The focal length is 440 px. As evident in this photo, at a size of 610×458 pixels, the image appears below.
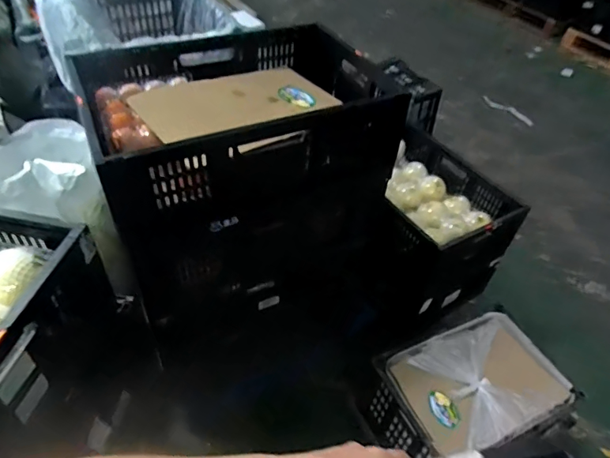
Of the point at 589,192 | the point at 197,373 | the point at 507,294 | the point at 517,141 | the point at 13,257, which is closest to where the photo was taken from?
the point at 13,257

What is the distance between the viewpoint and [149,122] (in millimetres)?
894

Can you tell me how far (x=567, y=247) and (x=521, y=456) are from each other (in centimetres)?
171.5

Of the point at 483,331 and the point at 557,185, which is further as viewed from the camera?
the point at 557,185

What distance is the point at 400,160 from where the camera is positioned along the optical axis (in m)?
1.584

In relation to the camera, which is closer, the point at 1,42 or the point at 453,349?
the point at 453,349

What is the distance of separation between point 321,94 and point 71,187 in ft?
2.074

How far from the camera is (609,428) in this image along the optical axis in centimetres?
141.5

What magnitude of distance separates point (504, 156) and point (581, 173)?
0.449m

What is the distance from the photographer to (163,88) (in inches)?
38.60

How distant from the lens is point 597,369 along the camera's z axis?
4.955 feet

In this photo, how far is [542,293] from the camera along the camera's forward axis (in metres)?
1.656

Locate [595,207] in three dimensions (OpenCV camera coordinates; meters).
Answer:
(1.335, -0.100, 2.042)

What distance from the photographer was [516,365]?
119.0 centimetres

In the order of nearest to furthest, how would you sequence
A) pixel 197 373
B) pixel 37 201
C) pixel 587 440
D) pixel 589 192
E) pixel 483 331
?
pixel 37 201 < pixel 197 373 < pixel 483 331 < pixel 587 440 < pixel 589 192

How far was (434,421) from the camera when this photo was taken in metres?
1.117

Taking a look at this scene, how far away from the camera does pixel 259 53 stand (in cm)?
108.9

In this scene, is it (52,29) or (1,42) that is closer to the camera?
(52,29)

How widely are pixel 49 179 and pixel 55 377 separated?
57.0 centimetres

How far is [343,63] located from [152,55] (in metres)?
0.433

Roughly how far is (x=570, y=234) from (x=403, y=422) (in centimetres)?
123.7

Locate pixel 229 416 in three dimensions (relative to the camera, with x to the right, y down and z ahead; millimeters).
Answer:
(-208, 518, 1227)

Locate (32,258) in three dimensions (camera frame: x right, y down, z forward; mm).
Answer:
(-396, 43, 644)
